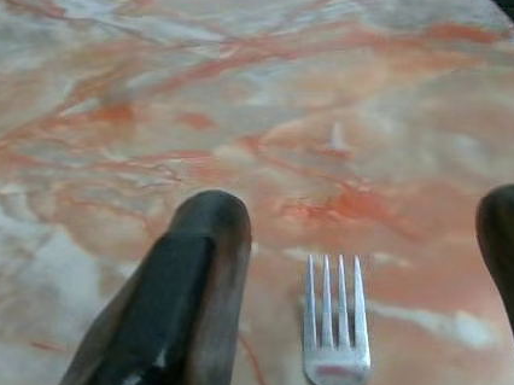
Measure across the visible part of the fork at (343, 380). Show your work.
True size ≈ 1.7 cm
Edges: (311, 380), (364, 380)
Size in pixels = 364 - 311 = 53 px
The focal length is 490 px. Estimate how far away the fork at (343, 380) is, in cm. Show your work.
Depth = focal length * true size / size in pixels = 490 * 1.7 / 53 = 15.7 cm
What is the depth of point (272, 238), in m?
0.210
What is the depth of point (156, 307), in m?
0.062
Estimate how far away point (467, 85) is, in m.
0.326
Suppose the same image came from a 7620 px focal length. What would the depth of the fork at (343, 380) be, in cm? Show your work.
Depth = focal length * true size / size in pixels = 7620 * 1.7 / 53 = 244.4 cm
